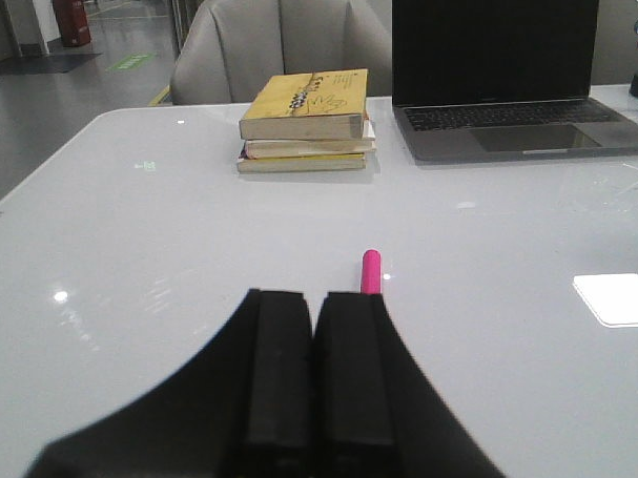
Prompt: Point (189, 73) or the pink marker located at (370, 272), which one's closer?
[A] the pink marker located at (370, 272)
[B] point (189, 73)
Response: A

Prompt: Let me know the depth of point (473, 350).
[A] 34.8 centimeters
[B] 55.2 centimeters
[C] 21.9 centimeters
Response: A

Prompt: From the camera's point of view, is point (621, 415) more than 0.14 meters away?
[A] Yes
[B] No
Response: A

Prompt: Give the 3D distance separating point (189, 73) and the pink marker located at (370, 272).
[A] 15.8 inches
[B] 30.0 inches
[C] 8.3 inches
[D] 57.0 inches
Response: B

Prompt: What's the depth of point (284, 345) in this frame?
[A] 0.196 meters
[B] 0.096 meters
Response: B

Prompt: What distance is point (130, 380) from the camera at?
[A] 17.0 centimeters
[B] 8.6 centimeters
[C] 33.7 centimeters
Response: C

